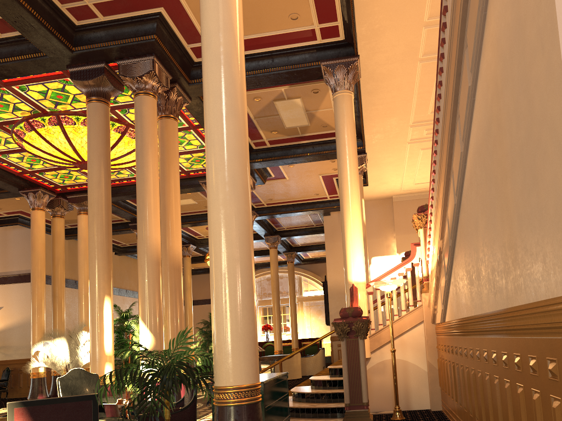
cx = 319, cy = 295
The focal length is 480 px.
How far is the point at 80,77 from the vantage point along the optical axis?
25.2 ft

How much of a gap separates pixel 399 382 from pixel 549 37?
19.8 ft

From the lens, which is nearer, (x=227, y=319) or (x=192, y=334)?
(x=227, y=319)

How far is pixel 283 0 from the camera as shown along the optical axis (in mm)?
6977

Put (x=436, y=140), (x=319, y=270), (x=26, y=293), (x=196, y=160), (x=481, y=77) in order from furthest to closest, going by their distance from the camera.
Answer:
(x=319, y=270), (x=26, y=293), (x=196, y=160), (x=436, y=140), (x=481, y=77)

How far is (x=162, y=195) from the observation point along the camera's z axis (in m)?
8.34

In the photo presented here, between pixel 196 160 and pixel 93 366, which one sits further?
pixel 196 160

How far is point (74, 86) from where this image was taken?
877cm

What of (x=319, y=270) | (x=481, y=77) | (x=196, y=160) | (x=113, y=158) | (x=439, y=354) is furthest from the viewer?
(x=319, y=270)

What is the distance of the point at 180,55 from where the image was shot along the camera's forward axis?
26.1ft

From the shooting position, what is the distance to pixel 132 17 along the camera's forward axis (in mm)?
7079

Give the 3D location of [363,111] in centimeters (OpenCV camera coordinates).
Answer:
(95, -418, 1083)

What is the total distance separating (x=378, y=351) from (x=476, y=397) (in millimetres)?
3234

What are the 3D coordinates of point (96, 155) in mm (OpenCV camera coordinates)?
(-3597, -2248, 7653)

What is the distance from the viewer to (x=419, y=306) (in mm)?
7686

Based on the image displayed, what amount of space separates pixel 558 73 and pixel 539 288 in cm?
108

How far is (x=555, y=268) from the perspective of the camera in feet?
7.77

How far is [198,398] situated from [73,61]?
7703 mm

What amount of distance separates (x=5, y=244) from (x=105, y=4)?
43.8ft

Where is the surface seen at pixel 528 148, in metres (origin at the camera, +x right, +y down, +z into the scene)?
(1.15, -0.81, 2.63)

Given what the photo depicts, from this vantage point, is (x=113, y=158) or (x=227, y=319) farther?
(x=113, y=158)

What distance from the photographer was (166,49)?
752cm

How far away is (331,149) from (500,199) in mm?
9313
